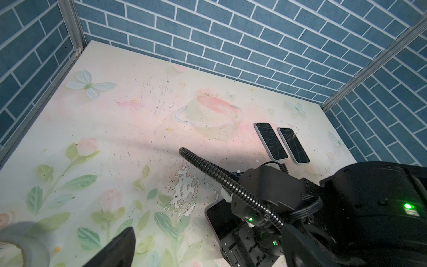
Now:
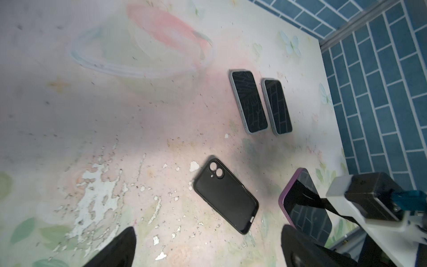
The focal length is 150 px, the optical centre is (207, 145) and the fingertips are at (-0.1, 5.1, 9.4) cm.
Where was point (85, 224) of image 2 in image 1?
[178, 198]
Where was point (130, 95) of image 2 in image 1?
[199, 134]
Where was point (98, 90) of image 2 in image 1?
[185, 132]
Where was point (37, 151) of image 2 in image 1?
[159, 157]
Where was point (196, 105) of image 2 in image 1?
[235, 141]
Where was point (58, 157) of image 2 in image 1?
[167, 161]
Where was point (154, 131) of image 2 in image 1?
[212, 153]
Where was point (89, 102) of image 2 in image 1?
[181, 137]
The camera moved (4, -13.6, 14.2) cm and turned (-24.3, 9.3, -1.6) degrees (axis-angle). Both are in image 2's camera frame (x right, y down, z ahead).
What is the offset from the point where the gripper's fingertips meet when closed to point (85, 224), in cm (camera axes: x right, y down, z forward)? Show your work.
In image 1: (178, 198)
Lens distortion: small
With the camera's turn undone = (178, 198) rotated by (24.3, -9.3, 1.6) degrees = (153, 132)
Parallax in y = 132 - 224 = -92 px
Pixels from centre = 132 - 145 = -13 px
Depth = (focal length * move down - pixels from centre * move ahead) / parallax = (150 * (-13.6) - (-13) * 14.2) / (-92) = (-2040 - (-184.6)) / (-92) = -1855.4 / (-92) = 20.2 cm
Right of the camera: about -16.5 cm
Down from the camera: about 9.8 cm
Offset = (right, down, depth) - fingertips = (-16.5, 9.8, 20.2) - (-0.1, 5.1, 9.4) = (-16.4, 4.7, 10.8) cm
Would the fingertips close on that exact spot? no
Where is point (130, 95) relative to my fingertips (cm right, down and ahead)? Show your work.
In image 1: (199, 134)
Lens distortion: small
With the camera's turn undone = (199, 134) rotated by (24.3, -9.3, 1.6) degrees = (172, 62)
Parallax in x = 172 - 130 = 42 px
Pixels from centre = 172 - 207 = -35 px
Depth = (focal length * move right - pixels from centre * move ahead) / parallax = (150 * 4 - (-35) * 14.2) / 42 = (600 - (-497)) / 42 = 1097 / 42 = 26.1 cm
Right of the camera: about -13.4 cm
Down from the camera: about -8.3 cm
Offset = (right, down, depth) - fingertips = (-13.4, -8.3, 26.1) - (-0.1, 5.1, 9.4) = (-13.3, -13.4, 16.7) cm
Would the fingertips close on that exact spot? no
